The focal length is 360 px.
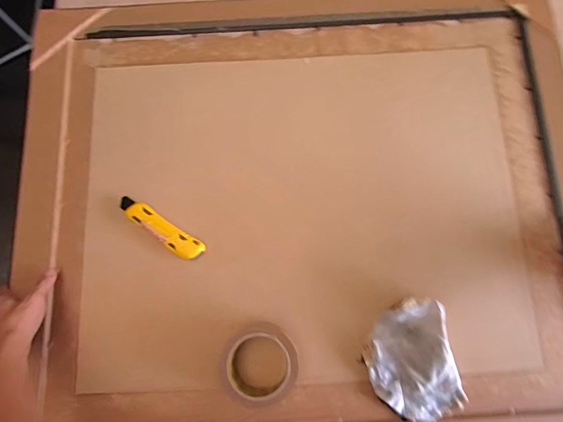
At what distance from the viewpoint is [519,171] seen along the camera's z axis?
546mm

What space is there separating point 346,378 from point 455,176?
1.161ft

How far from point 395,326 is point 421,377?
0.073 metres

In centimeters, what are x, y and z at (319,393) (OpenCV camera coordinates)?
(5.4, 25.5, 48.2)

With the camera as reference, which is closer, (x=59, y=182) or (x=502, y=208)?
(x=502, y=208)

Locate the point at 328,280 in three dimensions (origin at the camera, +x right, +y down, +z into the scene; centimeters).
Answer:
(7.1, 10.5, 52.6)

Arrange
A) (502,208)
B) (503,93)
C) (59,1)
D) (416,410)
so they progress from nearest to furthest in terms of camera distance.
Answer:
1. (416,410)
2. (502,208)
3. (503,93)
4. (59,1)

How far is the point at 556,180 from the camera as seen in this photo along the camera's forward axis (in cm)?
54.8

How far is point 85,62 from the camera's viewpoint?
2.131 ft

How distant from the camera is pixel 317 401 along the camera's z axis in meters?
0.480

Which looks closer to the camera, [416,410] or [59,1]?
[416,410]

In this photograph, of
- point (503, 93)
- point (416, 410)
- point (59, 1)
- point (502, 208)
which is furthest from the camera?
point (59, 1)

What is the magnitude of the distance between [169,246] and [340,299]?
0.263 meters

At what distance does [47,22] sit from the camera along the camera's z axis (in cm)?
66.0

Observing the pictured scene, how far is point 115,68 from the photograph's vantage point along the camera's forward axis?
65.0 cm

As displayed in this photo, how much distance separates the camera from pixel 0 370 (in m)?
0.395

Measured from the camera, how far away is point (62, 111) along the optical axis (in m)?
0.621

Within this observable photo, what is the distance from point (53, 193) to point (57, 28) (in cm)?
29.3

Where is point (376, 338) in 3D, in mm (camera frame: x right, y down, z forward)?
(134, 180, 488)

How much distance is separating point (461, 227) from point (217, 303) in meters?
0.388

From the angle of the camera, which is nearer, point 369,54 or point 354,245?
point 354,245

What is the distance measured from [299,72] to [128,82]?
0.290 m

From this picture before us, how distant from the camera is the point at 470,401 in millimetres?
469
